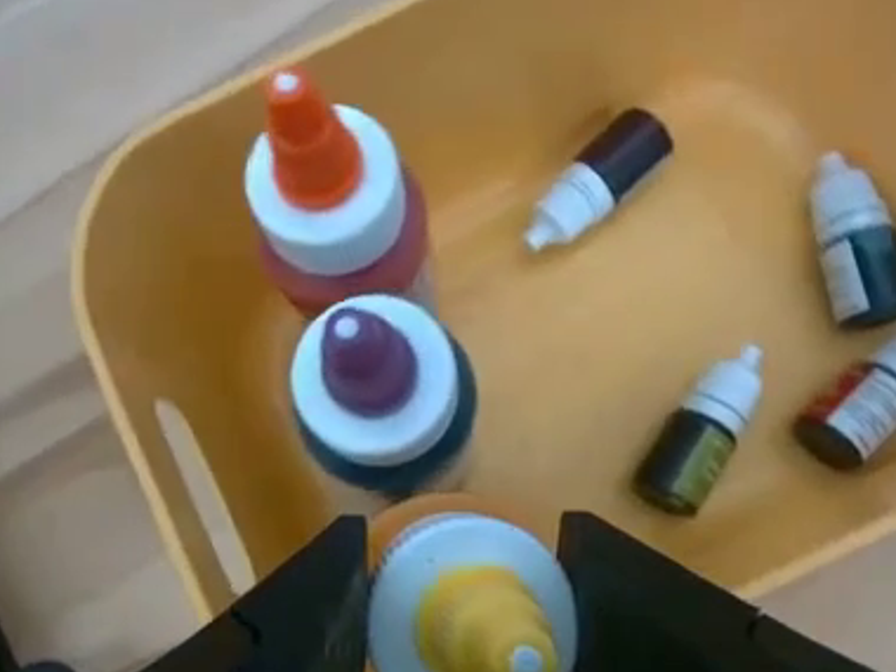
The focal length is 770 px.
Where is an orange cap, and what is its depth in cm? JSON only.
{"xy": [314, 182], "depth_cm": 12.2}
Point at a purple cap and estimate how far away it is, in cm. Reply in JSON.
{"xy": [376, 385], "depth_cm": 11.4}
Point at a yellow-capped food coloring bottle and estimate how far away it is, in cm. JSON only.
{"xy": [470, 623], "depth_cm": 8.2}
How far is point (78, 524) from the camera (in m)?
0.22
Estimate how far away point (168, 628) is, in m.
0.22
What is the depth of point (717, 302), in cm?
21.6
